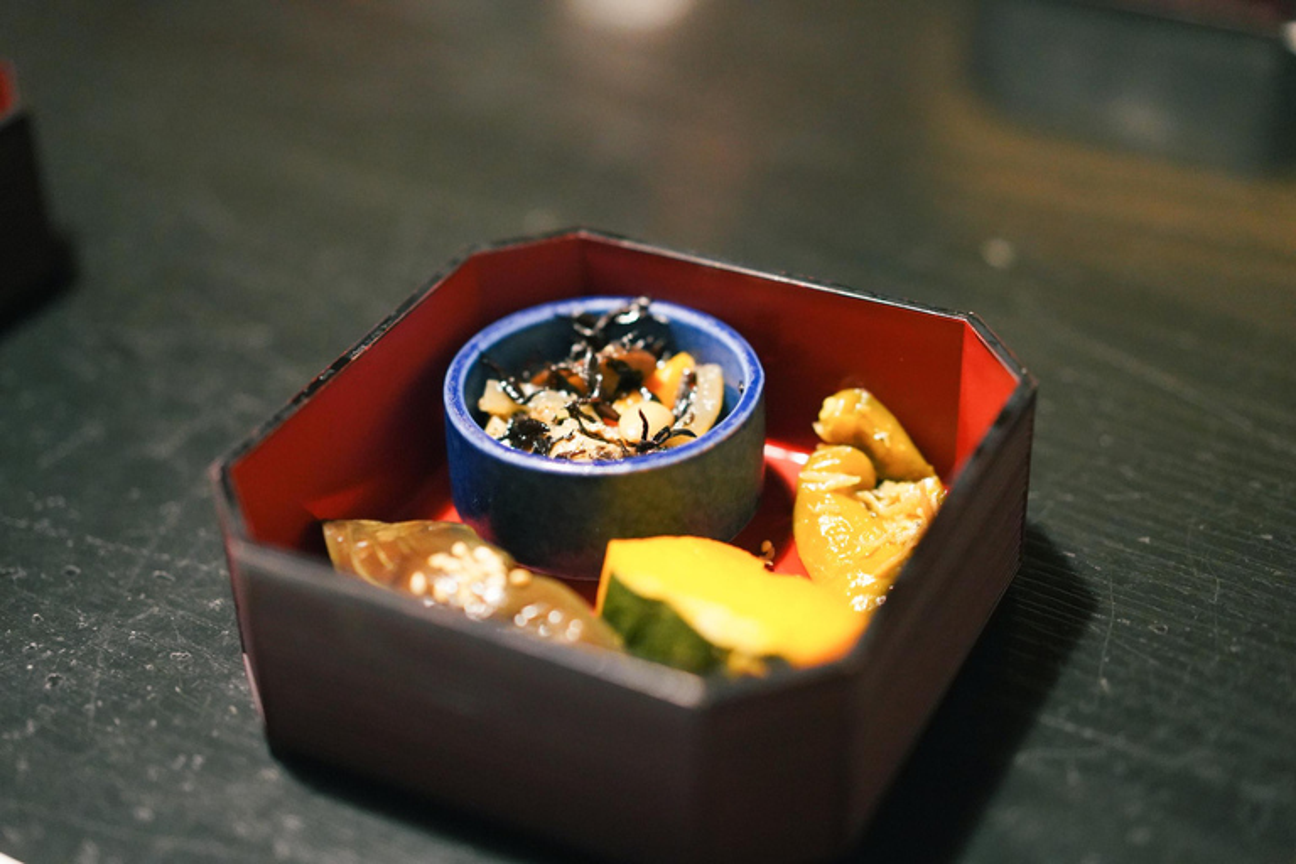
Query: How far is the blue bowl rim at 618,464 from where the picture was taken? Answer in mm. Reply in plain English.
Result: Estimated at 349 mm.
Query: How far is the glazed ceramic bowl at 603,490 from where the picture was taken? Answer in mm. Reply in plain English.
Result: Estimated at 350 mm.
Query: How far is the orange glazed food piece at 716,608 from where the picture was taken? Answer in mm. Reply in plain English.
Result: Estimated at 322 mm.
